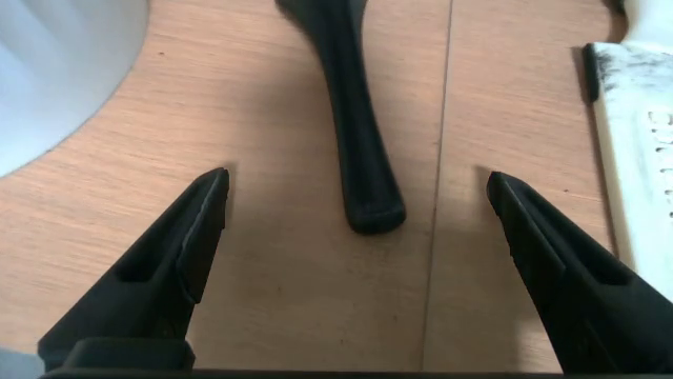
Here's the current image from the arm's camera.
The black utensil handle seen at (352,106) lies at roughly 5 inches from the camera.
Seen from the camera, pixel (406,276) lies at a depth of 5 inches.
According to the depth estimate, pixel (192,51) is 6 inches from the camera.
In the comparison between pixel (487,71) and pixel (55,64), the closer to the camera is pixel (55,64).
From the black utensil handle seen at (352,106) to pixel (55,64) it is 4 inches.
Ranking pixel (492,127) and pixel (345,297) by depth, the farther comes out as pixel (492,127).
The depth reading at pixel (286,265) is 5 inches.
